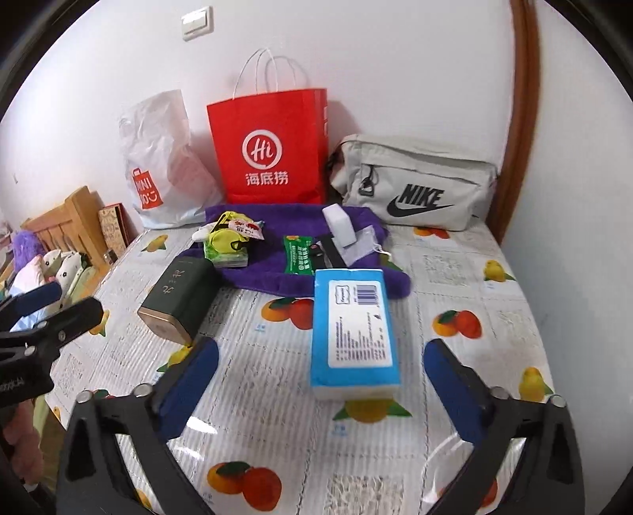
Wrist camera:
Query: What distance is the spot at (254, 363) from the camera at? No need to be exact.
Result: 29cm from the camera.
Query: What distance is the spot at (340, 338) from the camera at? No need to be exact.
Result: 25cm from the camera.
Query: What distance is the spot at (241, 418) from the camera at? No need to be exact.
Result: 23cm from the camera.
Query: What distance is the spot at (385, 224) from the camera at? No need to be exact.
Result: 51cm from the camera.
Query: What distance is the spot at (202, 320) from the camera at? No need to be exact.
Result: 33cm from the camera.
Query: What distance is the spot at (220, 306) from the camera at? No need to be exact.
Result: 35cm from the camera.
